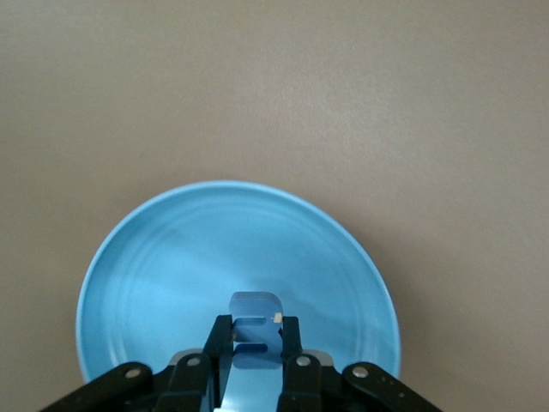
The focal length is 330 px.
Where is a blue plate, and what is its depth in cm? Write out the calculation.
Location: (204, 242)
Endpoints: (84, 282), (381, 277)
Size in pixels = √((381 - 84)² + (282 - 277)²) = 297 px
Actual size ≈ 17.5 cm
Depth = focal length × actual size / size in pixels = 330 × 17.5 / 297 = 19.4 cm
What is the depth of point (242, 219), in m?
0.204
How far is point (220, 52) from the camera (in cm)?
20.4
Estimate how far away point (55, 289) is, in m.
0.234
